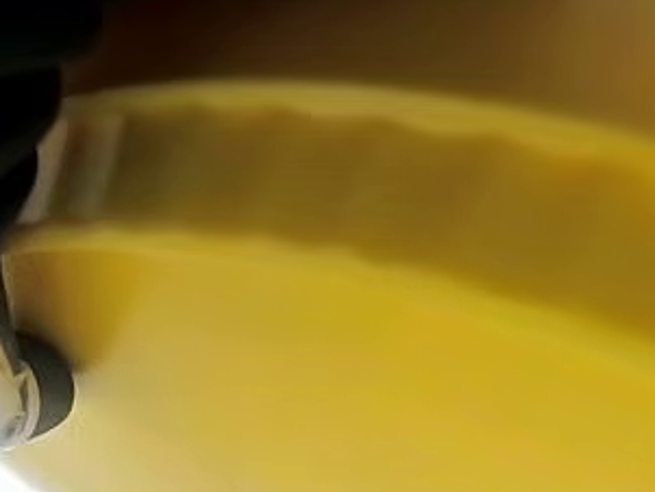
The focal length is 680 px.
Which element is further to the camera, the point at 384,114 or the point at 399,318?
the point at 399,318

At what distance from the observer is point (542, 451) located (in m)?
0.093

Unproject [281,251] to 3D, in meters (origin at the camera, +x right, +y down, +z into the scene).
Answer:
(-0.004, 0.001, 0.061)

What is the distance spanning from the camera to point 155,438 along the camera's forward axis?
13.5 centimetres

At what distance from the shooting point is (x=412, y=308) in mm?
77

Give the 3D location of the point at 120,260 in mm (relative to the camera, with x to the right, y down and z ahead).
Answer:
(-27, 2, 88)

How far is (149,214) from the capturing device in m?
0.066

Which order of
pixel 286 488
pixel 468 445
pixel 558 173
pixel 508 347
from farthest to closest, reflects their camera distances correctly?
1. pixel 286 488
2. pixel 468 445
3. pixel 508 347
4. pixel 558 173

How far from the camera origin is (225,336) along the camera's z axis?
0.315 ft

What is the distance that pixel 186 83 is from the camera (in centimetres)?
6.6

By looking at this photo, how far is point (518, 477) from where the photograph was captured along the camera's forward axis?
0.330 feet

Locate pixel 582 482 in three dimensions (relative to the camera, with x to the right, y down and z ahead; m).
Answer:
(0.033, 0.031, 0.096)

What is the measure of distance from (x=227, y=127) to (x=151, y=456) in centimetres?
9.9

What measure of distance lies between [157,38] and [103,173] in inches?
0.61

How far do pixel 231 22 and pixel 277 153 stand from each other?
0.052ft

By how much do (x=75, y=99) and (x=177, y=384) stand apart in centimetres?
5.7

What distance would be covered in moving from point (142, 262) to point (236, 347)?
0.020 meters

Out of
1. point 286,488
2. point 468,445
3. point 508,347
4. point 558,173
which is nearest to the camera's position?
point 558,173

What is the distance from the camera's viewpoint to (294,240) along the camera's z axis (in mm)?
61

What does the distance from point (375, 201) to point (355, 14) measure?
0.017 metres

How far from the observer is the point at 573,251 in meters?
0.054

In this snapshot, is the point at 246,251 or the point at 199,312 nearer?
the point at 246,251

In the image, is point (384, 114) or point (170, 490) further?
point (170, 490)
